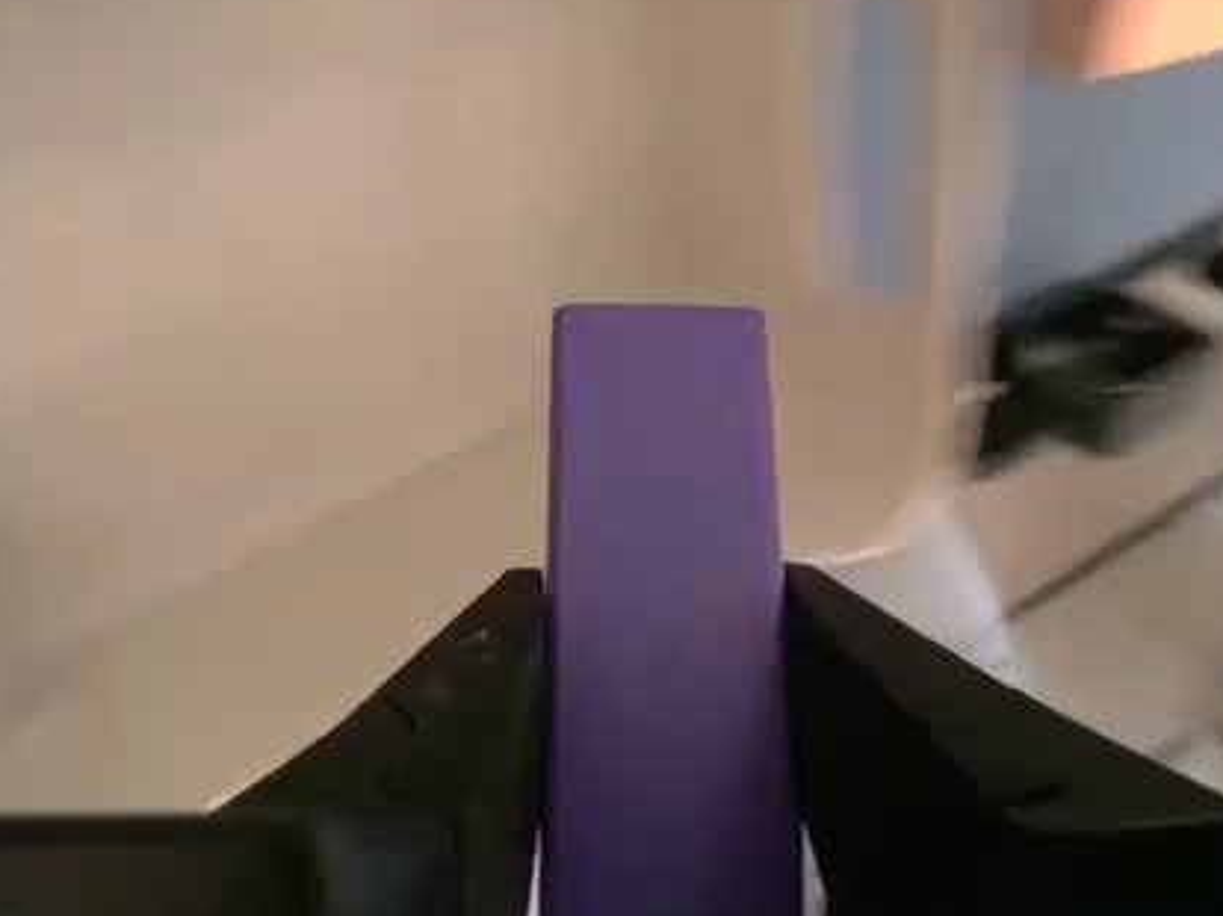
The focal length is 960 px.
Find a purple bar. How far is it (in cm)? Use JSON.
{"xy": [675, 834], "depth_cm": 8.6}
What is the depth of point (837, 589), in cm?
9.5
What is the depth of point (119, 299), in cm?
17.5
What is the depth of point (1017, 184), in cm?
27.8
